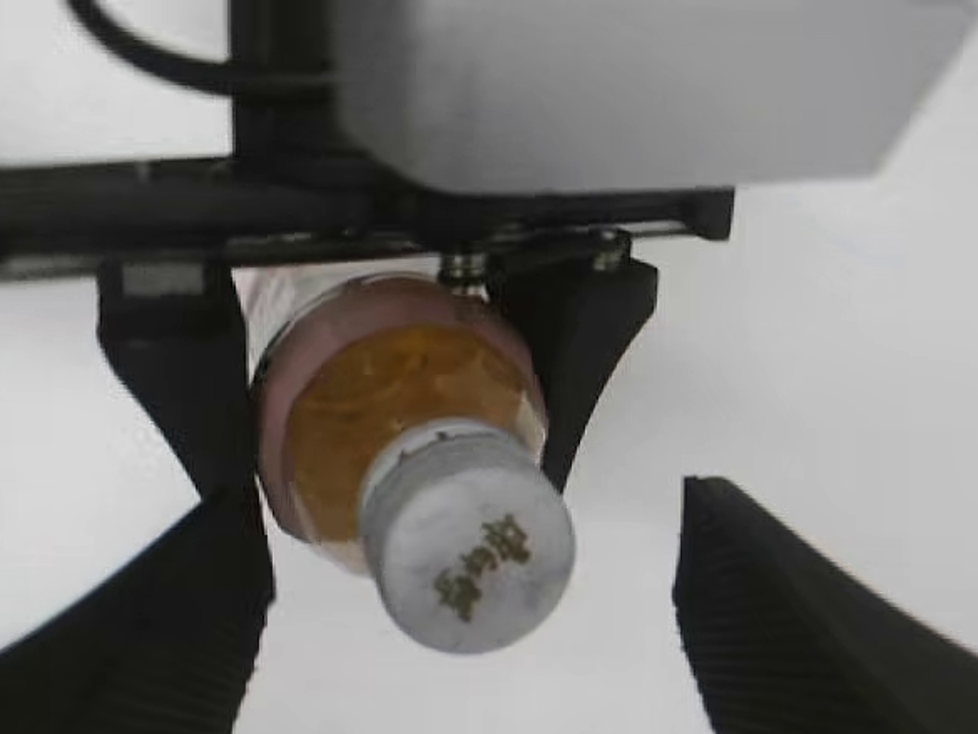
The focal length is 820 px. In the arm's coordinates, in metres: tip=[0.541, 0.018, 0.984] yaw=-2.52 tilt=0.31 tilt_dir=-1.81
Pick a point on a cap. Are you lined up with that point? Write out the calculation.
Cap: at (467, 557)
Where the gripper would land: (477, 542)
Error right in the picture ≈ -0.004 m
Error up in the picture ≈ 0.004 m
Picture right, in the arm's axes = (cos(yaw), sin(yaw)) = (cos(-2.52), sin(-2.52)) = (-0.813, -0.582)
Picture up, in the arm's axes = (-sin(yaw), cos(yaw)) = (0.582, -0.813)
Move = error right × picture right + error up × picture up = -0.004 × (-0.813, -0.582) + 0.004 × (0.582, -0.813) = (0.006, -0.001) m
New position = tip + move = (0.541, 0.018) + (0.006, -0.001) = (0.547, 0.017) m
Length of the move = √(0.006² + (-0.001)²) = 0.006 m
Lined up (within 0.02 m)? 0.006 < 0.02, so yes
